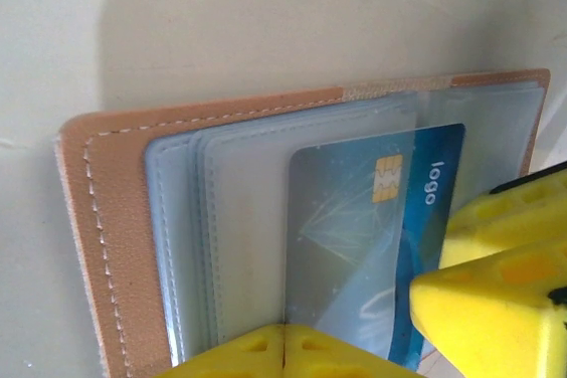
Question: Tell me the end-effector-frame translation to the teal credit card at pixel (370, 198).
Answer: Go 0.02 m to the right, 0.03 m up and 0.01 m forward.

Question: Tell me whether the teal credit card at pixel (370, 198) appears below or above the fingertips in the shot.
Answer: The teal credit card at pixel (370, 198) appears above the fingertips in the shot.

